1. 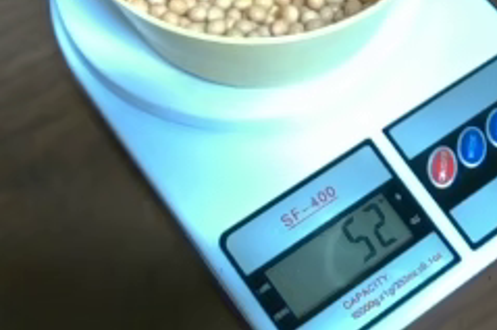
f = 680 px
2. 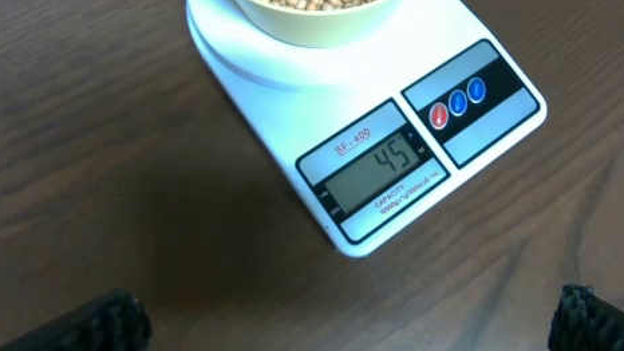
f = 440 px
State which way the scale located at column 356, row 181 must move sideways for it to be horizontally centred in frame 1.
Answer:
left
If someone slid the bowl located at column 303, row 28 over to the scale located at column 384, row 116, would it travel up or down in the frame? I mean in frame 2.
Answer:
down
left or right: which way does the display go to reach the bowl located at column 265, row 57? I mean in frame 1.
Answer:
left
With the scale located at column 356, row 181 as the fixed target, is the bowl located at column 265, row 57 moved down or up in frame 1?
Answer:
down
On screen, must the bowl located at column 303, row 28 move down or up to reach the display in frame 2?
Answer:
down
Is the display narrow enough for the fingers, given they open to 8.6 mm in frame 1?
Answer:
no
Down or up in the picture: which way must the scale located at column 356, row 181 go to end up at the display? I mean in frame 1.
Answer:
down
